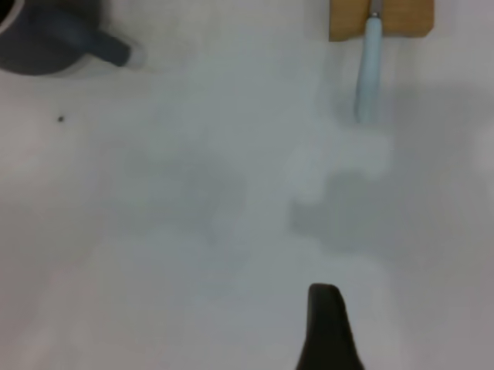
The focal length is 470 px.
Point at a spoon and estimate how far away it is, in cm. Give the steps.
Location: (369, 68)
Edge pixels: (361, 60), (381, 62)
Size in pixels = sqrt((381 - 361)^2 + (62 - 60)^2) = 20 px
Actual size: about 1.2 cm
Distance from the camera = focal length * actual size / size in pixels = 470 * 1.2 / 20 = 28.2 cm
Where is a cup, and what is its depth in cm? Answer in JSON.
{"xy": [38, 46], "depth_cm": 29.1}
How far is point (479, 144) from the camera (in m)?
0.326
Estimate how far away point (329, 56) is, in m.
0.335
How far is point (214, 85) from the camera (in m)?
0.347
